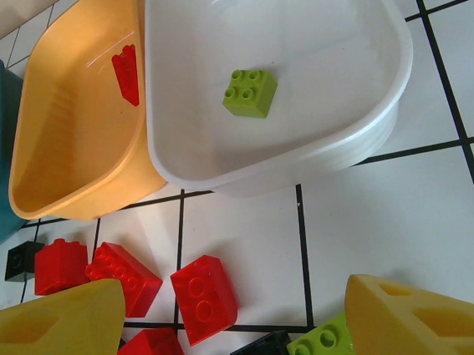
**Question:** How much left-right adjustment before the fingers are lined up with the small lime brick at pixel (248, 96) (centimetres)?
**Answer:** Right 1.5 centimetres.

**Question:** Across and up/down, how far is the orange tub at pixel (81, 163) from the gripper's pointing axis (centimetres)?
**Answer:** Left 15.9 centimetres, down 7.7 centimetres.

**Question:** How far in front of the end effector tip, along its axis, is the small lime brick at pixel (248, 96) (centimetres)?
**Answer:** 17.9 centimetres.

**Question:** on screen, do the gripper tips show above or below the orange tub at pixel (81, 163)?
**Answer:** Below.

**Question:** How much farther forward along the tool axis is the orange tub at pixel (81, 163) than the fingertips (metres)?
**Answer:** 0.255 metres.

